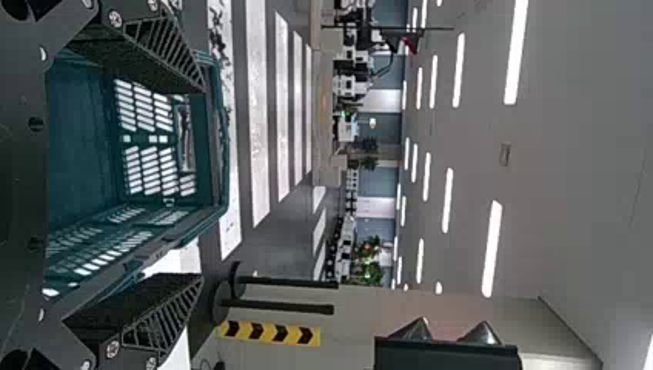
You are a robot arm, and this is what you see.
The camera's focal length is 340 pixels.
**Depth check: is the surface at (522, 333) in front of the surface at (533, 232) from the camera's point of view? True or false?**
true

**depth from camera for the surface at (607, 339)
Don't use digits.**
seven feet

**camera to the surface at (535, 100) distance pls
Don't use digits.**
ten feet

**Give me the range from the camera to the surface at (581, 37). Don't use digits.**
eight feet

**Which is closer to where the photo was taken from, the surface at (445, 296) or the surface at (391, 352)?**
the surface at (391, 352)

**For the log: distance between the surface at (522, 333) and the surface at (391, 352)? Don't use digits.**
five feet

